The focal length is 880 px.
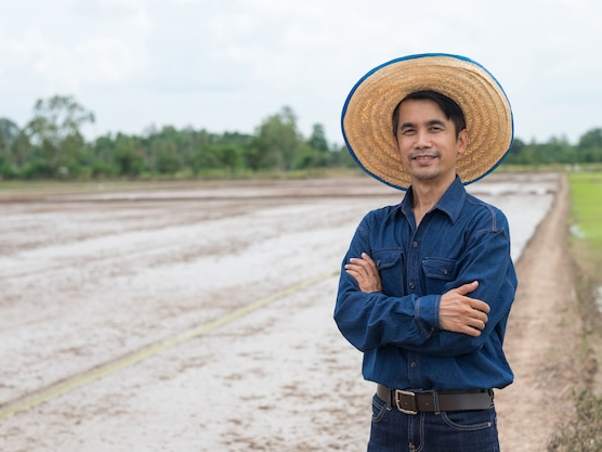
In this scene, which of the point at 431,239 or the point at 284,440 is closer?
the point at 431,239

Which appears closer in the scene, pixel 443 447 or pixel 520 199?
pixel 443 447

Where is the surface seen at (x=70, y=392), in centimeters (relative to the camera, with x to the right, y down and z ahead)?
(-162, 117, 625)

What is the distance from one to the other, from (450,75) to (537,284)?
27.7 feet

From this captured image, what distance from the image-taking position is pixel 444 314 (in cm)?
256

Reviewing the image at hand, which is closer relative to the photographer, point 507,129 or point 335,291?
point 507,129

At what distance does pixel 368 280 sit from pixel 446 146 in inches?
19.0

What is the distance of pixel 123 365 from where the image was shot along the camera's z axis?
6998mm

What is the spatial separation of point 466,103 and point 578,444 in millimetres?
2265

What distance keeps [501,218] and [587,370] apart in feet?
13.7

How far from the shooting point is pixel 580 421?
499cm

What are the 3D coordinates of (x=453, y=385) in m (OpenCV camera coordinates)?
(0.45, 0.47, 2.62)

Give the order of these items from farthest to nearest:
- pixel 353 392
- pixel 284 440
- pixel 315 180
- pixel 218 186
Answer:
pixel 315 180 → pixel 218 186 → pixel 353 392 → pixel 284 440

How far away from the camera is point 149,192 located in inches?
1816

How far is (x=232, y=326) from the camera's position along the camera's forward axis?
27.8 feet

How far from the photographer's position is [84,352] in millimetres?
7449

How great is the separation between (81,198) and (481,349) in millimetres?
36831

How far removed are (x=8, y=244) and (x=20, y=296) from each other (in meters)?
7.04

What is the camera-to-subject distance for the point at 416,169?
9.01 feet

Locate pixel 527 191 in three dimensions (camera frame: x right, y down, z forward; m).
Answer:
(9.50, -1.45, 36.90)

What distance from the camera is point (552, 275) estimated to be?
1162 cm

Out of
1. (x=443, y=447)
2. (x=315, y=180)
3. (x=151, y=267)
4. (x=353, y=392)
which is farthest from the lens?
(x=315, y=180)

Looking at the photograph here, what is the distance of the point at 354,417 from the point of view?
552cm
